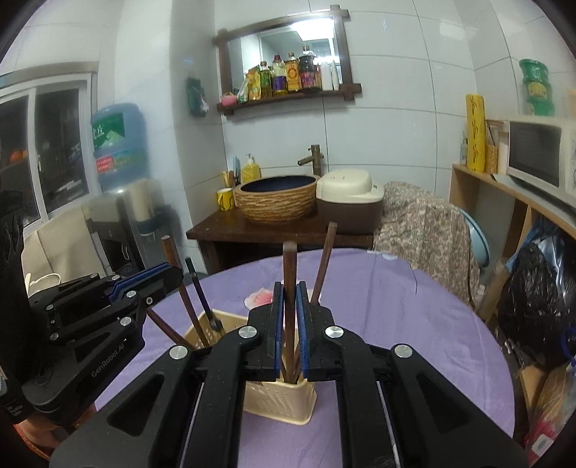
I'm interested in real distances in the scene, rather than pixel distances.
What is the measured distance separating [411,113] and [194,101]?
3.428ft

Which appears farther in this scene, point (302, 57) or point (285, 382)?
point (302, 57)

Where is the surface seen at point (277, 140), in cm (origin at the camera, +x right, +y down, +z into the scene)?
(-5.8, -49.6, 111.6)

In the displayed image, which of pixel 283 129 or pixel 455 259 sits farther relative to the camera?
pixel 283 129

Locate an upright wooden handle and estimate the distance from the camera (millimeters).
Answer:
(168, 248), 150 millimeters

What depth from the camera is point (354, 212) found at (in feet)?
2.22

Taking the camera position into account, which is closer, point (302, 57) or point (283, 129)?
point (302, 57)

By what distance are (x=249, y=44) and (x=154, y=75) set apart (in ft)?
1.83

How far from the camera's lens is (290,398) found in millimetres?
174

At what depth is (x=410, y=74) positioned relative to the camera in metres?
0.78

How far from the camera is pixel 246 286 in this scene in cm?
52.5

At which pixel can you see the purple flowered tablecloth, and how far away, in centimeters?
[398,306], 39.5 centimeters

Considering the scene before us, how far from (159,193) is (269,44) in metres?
0.98

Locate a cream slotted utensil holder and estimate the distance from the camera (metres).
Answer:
[279,399], 0.183 metres

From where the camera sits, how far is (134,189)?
73.4cm

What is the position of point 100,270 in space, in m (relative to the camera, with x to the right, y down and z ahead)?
(-0.996, 0.198, 0.868)

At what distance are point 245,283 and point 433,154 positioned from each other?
1.06 m

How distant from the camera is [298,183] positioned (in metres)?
1.05

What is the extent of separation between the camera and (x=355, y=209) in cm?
67.0

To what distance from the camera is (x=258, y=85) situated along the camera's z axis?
0.92 metres
